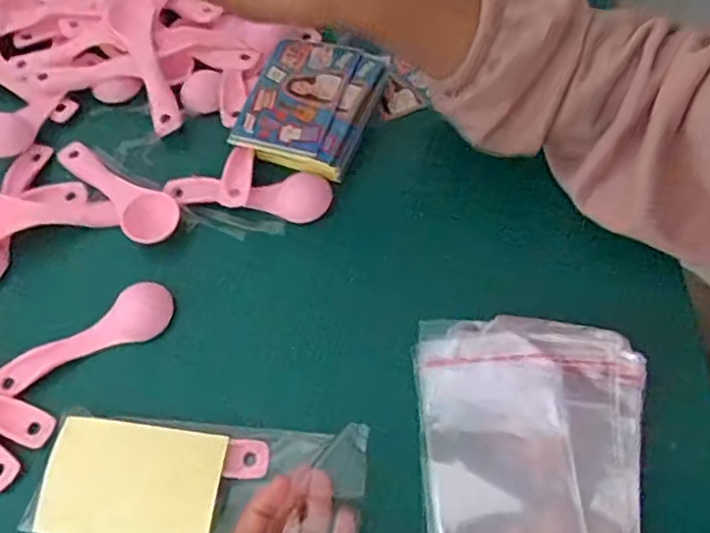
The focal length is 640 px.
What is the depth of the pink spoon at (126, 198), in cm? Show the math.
Edge pixels: (56, 156), (176, 227)
Actual span across the view ~ 9.3 cm
Span in the image = sqrt((176 - 56)**2 + (227 - 156)**2) = 139 px
Depth = focal length * actual span / span in the image = 640 * 9.3 / 139 = 42.8 cm
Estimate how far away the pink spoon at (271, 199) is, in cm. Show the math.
Edge pixels: (165, 192), (333, 192)
Actual span across the view ~ 11.1 cm
Span in the image = 333 - 165 = 168 px
Depth = focal length * actual span / span in the image = 640 * 11.1 / 168 = 42.3 cm
